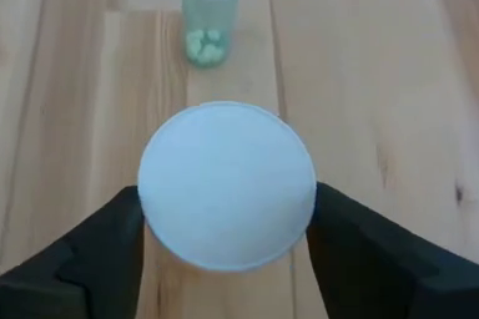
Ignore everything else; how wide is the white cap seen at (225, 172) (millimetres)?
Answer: roughly 43 mm
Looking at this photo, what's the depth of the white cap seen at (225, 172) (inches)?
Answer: 3.9 in from the camera.
